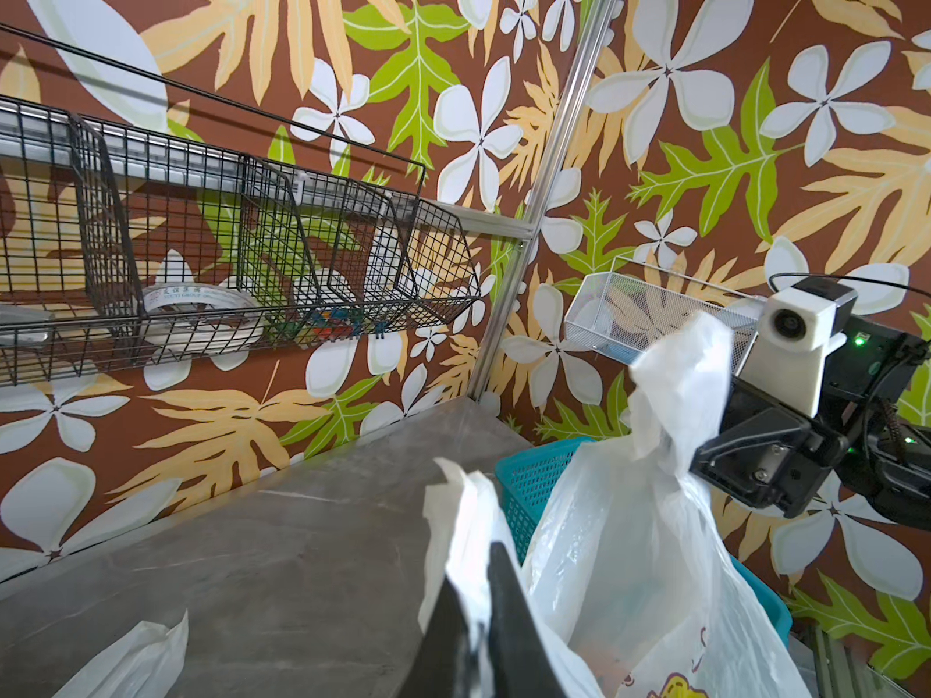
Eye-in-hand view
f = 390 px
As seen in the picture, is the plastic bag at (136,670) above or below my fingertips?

below

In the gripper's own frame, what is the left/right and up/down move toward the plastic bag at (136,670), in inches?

left 8.6 inches, then down 7.8 inches

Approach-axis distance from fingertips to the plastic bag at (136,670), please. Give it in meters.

about 0.072 meters

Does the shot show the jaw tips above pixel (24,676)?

yes

